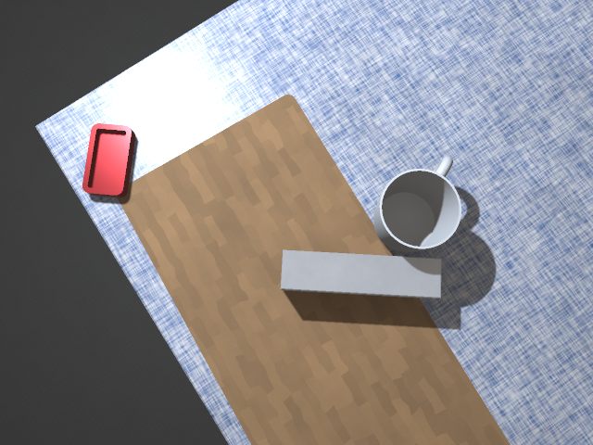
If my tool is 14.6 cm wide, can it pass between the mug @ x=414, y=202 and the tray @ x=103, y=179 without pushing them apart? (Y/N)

Y.

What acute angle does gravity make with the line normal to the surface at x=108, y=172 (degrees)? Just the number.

0

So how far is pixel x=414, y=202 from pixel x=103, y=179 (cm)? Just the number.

32.0

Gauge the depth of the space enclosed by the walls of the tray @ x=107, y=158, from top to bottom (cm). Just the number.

0.8

